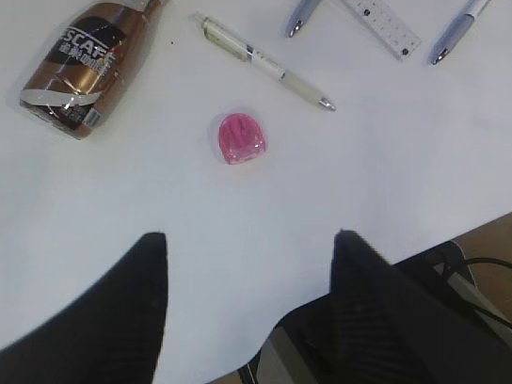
Would the ruler at 393,31 sit on the left once the photo is rotated through 180 degrees? -> yes
Holding the ruler at 393,31 still, which way must the gripper be shifted, right or left as the camera sees it, to end up at the ruler at 393,31? -> right
If the image is revealed gradually from the bottom up, which of the ruler at 393,31 or the pink translucent pencil sharpener at 243,144 appears last? -> the ruler
